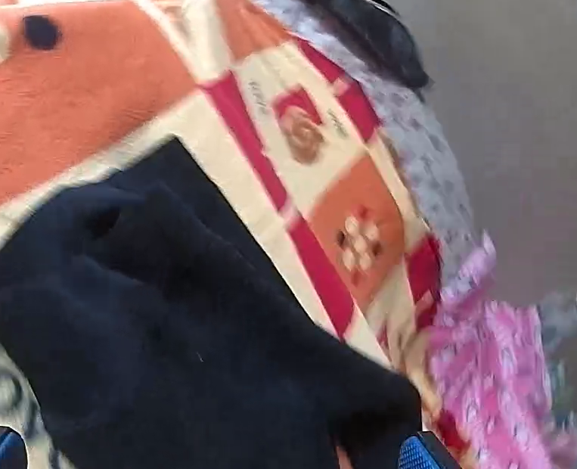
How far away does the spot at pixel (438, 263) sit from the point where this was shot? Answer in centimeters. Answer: 115.9 cm
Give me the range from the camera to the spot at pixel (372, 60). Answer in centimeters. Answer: 105.8 cm
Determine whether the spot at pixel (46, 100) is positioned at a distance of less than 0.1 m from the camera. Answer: nope
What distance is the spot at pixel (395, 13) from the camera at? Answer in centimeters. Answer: 111.6 cm
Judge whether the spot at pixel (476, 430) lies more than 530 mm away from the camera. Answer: yep
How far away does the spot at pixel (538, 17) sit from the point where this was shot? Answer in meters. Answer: 1.271 m
